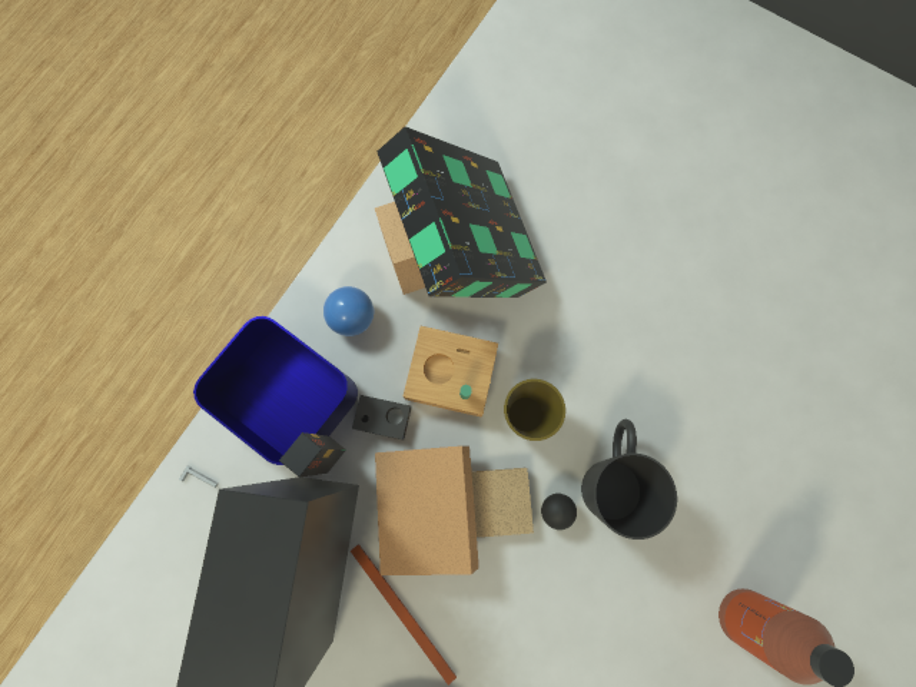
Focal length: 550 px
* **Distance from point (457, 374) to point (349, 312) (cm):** 14
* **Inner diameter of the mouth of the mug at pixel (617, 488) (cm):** 8
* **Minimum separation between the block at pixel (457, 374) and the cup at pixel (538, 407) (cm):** 2
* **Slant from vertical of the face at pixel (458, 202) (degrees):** 40
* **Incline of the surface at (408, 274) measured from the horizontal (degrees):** 90
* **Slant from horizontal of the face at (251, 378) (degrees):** 0
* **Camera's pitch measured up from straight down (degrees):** 11
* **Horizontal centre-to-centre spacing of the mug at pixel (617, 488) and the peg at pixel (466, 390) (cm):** 20
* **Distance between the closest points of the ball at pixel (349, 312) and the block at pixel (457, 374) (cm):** 6
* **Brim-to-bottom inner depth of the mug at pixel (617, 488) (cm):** 8
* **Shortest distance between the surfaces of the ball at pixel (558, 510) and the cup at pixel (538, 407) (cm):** 7
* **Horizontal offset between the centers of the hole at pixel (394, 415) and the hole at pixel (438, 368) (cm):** 7
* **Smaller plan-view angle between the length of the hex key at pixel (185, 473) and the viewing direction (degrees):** 66
